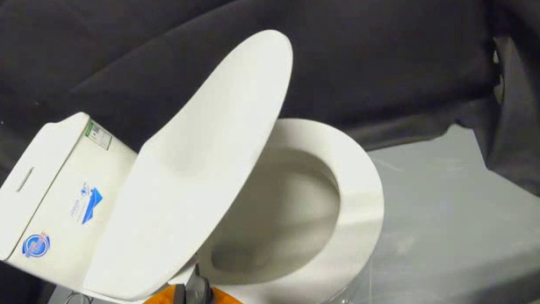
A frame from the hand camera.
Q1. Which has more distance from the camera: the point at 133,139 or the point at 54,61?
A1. the point at 133,139

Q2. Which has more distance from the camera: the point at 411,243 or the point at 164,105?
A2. the point at 164,105

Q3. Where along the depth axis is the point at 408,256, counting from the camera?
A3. 22.3 inches

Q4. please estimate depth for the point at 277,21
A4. 22.4 inches

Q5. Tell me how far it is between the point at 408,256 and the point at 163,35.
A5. 31.5 inches

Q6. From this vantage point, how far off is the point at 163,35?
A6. 22.9 inches

